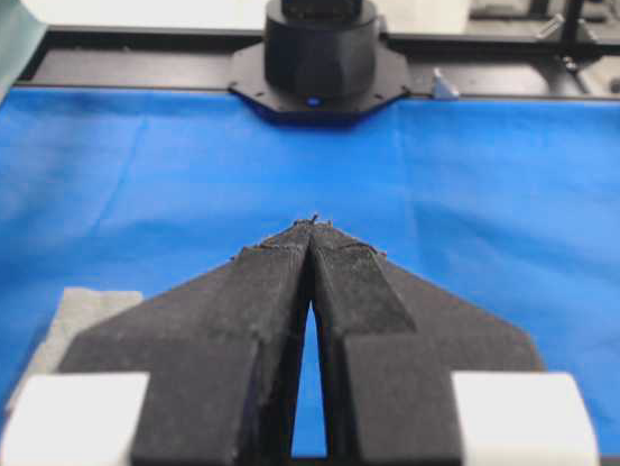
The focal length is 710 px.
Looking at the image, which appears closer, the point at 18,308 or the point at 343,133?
the point at 18,308

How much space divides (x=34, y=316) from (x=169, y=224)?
1.619 ft

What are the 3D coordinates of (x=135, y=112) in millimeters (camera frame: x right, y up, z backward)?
(-180, 124, -730)

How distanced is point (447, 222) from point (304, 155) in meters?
0.156

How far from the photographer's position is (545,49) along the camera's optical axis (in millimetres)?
876

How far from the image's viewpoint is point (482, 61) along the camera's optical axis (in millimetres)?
857

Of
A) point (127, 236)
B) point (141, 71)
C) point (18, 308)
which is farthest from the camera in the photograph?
point (141, 71)

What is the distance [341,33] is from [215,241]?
9.92 inches

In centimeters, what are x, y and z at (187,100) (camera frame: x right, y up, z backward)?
(-12.7, 13.8, -73.8)

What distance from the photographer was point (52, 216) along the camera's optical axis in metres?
0.593

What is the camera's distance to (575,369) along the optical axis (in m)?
0.102

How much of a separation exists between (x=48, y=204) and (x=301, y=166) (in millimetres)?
225

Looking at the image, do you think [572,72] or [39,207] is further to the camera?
[572,72]

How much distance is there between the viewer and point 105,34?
84.6 centimetres

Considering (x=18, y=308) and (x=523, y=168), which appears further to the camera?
(x=523, y=168)

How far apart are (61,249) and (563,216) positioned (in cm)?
42.1

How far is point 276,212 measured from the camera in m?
0.608

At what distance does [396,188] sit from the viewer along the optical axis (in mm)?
642

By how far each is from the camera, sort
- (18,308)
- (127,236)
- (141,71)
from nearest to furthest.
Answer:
(18,308), (127,236), (141,71)

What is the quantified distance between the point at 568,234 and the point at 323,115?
26.1cm

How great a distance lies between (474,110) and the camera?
75.5 centimetres

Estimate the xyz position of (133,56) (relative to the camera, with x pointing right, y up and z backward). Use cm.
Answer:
(-20.8, 20.8, -83.5)

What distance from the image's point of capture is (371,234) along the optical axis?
58.9 cm
